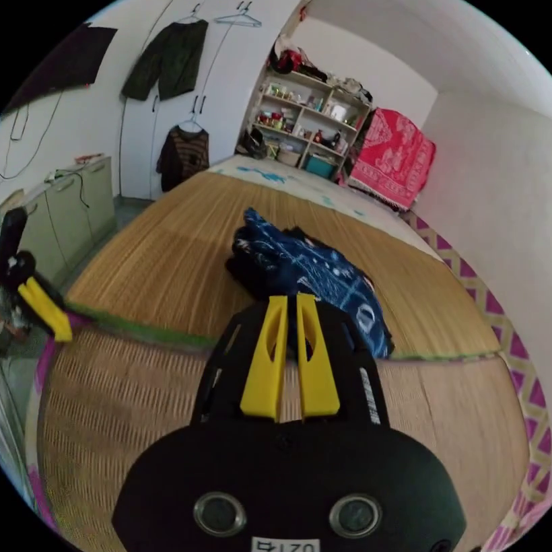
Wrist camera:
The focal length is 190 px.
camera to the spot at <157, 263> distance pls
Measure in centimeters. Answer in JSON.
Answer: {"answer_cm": 38}
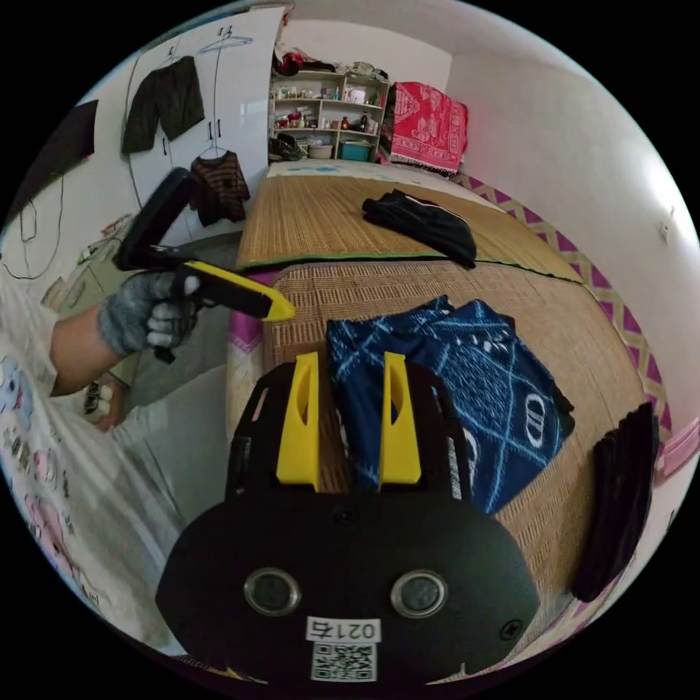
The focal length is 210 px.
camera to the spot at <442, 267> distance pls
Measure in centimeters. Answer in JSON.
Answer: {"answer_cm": 45}
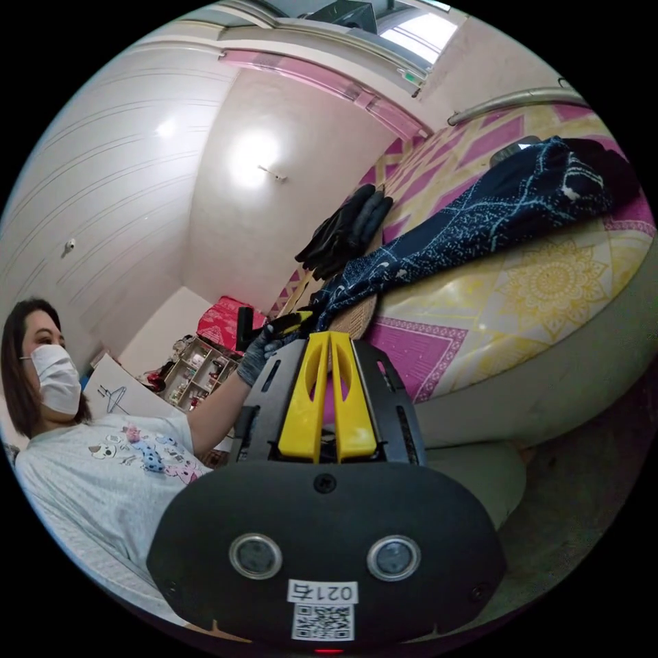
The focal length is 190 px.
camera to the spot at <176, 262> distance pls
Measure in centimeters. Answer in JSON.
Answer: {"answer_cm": 279}
